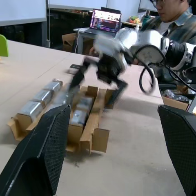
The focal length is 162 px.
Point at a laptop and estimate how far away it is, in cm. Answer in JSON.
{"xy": [105, 21], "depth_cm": 164.7}
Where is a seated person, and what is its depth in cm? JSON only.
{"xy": [173, 21], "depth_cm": 91.8}
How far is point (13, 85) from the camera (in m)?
0.433
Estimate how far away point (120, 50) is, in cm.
30.2
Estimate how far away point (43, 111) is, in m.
0.292
